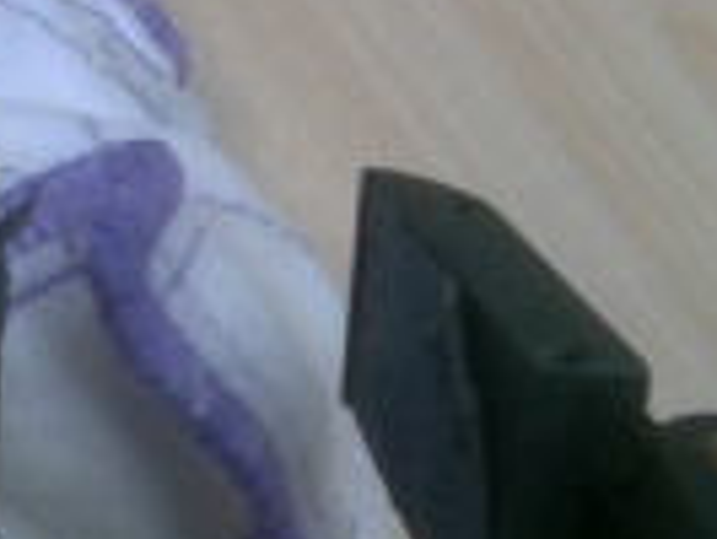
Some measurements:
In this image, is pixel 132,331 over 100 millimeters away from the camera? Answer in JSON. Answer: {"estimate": false}
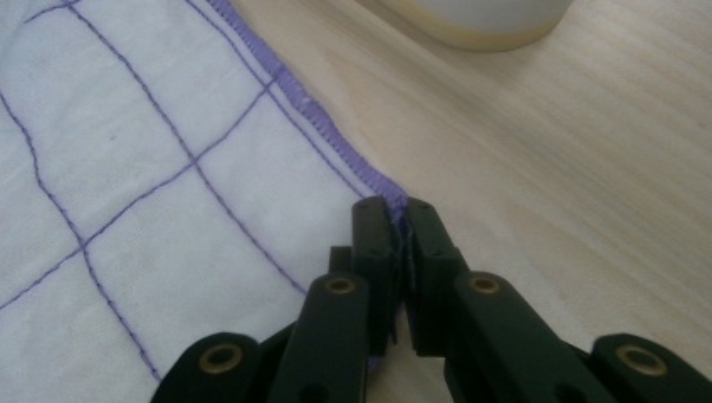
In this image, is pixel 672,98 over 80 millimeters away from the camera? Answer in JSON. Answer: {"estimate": true}
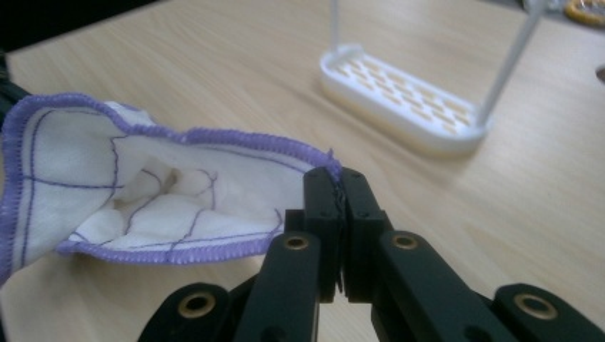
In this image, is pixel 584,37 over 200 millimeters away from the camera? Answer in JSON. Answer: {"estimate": true}
